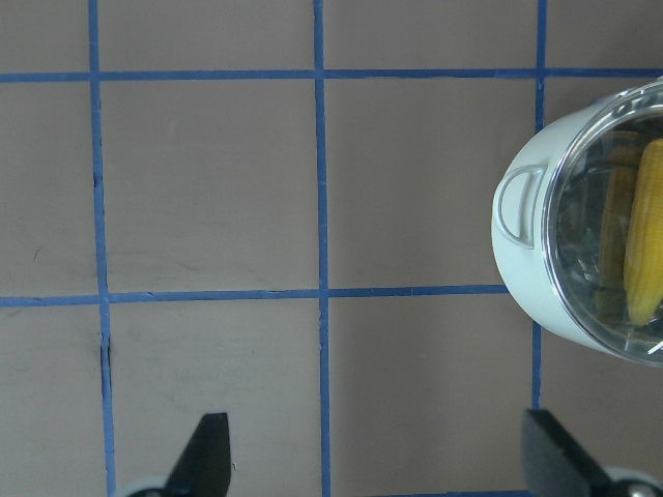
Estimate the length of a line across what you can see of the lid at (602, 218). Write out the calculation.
True size: about 19.8 cm
Edges: (602, 109), (602, 344)
Size in pixels = 344 - 109 = 235 px
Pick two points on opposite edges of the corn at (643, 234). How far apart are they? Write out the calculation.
True size: about 16.6 cm
Edges: (643, 154), (643, 324)
Size in pixels = 324 - 154 = 170 px
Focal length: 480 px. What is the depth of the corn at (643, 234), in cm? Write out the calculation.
Depth = focal length * true size / size in pixels = 480 * 16.6 / 170 = 46.9 cm
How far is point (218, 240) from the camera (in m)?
0.525
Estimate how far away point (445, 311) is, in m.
0.537
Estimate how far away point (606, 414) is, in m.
0.549
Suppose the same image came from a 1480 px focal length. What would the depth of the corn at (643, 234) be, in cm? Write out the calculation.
Depth = focal length * true size / size in pixels = 1480 * 16.6 / 170 = 144.5 cm
